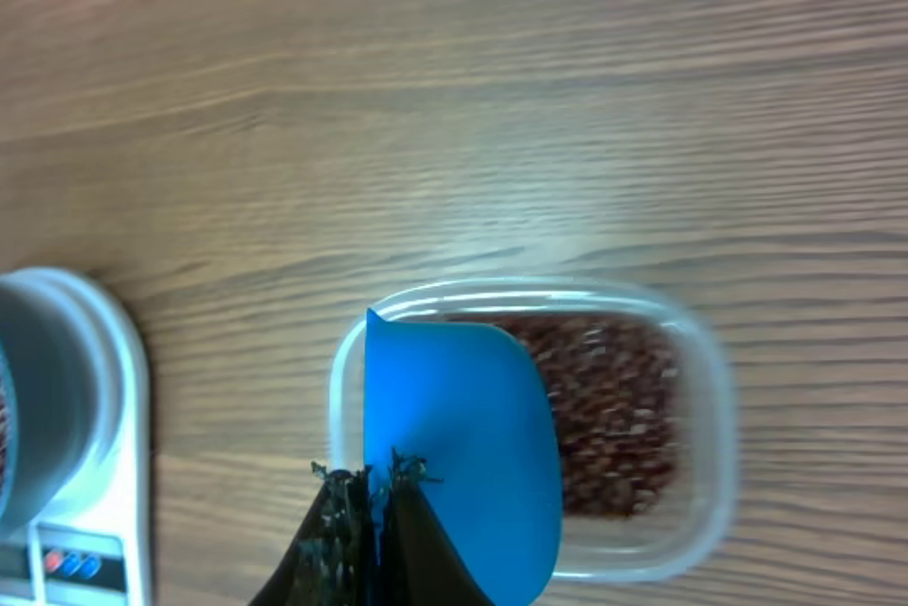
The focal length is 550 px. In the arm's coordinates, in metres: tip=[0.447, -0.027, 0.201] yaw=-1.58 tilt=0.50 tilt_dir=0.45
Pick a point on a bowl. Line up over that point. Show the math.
Bowl: at (646, 547)
Where the gripper would land: (476, 371)
Error right in the picture ≈ 0.072 m
Error up in the picture ≈ -0.060 m
Picture right, in the arm's axes = (cos(yaw), sin(yaw)) = (cos(-1.58), sin(-1.58)) = (-0.009, -1.000)
Picture up, in the arm's axes = (-sin(yaw), cos(yaw)) = (1.000, -0.009)
Move = error right × picture right + error up × picture up = 0.072 × (-0.009, -1.000) + (-0.060) × (1.000, -0.009) = (-0.061, -0.071) m
Target = tip + move = (0.447, -0.027) + (-0.061, -0.071) = (0.386, -0.098) m
Distance to move = √((-0.061)² + (-0.071)²) = 0.094 m
Lined up before moving (within 0.02 m)? 0.094 ≥ 0.02, so no
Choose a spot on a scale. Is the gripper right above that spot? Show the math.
Scale: at (74, 561)
Where the gripper would land: (476, 371)
Error right in the picture ≈ -0.248 m
Error up in the picture ≈ -0.126 m
Picture right, in the arm's axes = (cos(yaw), sin(yaw)) = (cos(-1.58), sin(-1.58)) = (-0.009, -1.000)
Picture up, in the arm's axes = (-sin(yaw), cos(yaw)) = (1.000, -0.009)
Move = error right × picture right + error up × picture up = -0.248 × (-0.009, -1.000) + (-0.126) × (1.000, -0.009) = (-0.124, 0.249) m
Target = tip + move = (0.447, -0.027) + (-0.124, 0.249) = (0.323, 0.222) m
Distance to move = √((-0.124)² + 0.249²) = 0.278 m
Lined up (within 0.02 m)? 0.278 ≥ 0.02, so no
